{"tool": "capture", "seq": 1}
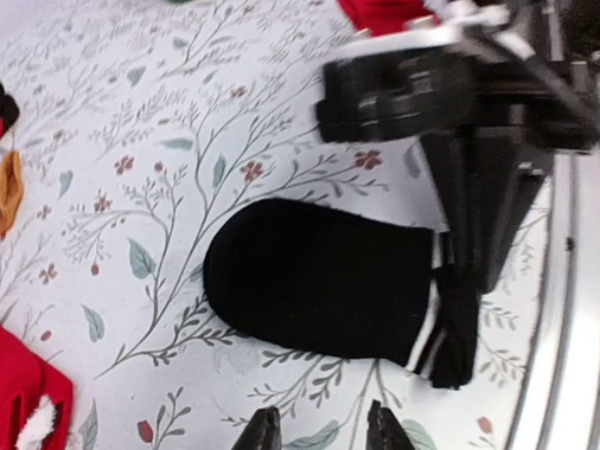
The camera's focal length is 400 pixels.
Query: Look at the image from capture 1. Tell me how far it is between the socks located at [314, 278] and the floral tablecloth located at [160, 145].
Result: 15.7 centimeters
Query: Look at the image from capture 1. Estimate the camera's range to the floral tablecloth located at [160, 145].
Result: 27.6 centimeters
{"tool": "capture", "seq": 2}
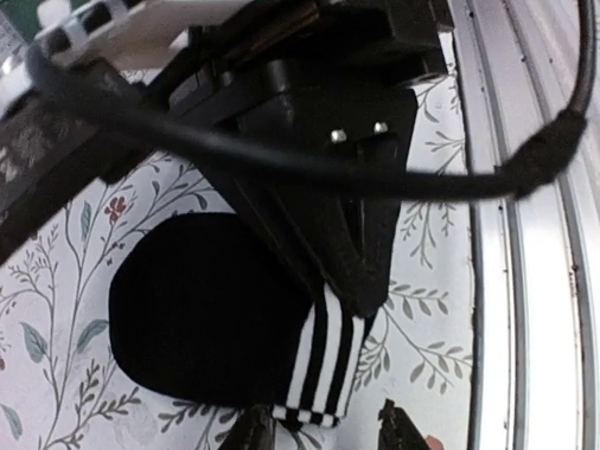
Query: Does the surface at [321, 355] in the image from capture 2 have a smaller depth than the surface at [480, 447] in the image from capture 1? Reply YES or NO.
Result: YES
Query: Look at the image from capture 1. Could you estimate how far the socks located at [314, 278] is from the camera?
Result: 19.9 centimeters
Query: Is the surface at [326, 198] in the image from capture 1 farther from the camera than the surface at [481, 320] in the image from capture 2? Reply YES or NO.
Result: YES
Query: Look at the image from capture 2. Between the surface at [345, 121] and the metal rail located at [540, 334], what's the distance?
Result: 10.9 centimeters
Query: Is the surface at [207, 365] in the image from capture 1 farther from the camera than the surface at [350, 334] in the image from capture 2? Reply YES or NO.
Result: YES
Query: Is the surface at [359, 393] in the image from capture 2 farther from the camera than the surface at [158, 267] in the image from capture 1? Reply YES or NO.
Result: NO
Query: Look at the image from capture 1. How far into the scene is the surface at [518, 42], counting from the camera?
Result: 14.0 centimeters
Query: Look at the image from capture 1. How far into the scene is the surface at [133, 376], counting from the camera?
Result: 18.0 centimeters
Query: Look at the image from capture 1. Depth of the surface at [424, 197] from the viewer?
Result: 23.1 centimeters
